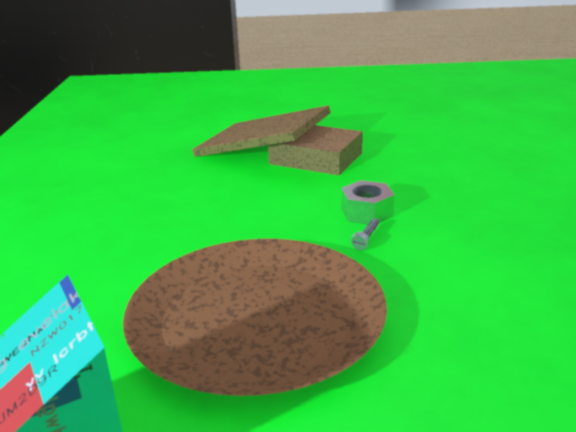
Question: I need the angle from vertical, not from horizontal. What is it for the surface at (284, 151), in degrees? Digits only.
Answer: 0

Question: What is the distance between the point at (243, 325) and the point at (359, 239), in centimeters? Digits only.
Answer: 10

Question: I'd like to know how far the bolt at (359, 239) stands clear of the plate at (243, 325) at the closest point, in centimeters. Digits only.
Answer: 2

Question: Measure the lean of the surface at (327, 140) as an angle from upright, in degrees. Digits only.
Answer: 90

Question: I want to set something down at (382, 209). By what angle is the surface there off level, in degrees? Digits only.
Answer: 90

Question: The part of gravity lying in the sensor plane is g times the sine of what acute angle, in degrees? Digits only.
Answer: 62

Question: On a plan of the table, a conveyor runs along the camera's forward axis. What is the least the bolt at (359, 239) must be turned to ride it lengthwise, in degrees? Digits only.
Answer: 28

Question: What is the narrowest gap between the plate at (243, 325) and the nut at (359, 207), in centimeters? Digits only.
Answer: 5

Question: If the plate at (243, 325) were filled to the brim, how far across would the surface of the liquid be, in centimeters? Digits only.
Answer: 13

